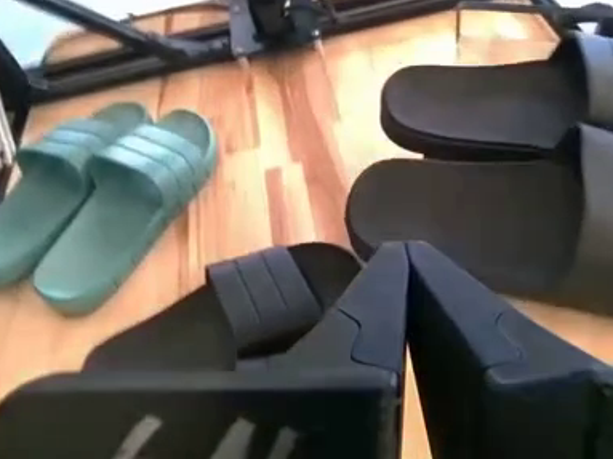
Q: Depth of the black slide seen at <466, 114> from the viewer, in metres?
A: About 0.366 metres
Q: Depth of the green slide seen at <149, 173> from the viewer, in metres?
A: About 0.542 metres
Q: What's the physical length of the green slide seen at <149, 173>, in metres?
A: About 0.266 metres
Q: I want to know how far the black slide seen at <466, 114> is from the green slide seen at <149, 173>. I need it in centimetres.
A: About 34.6 centimetres
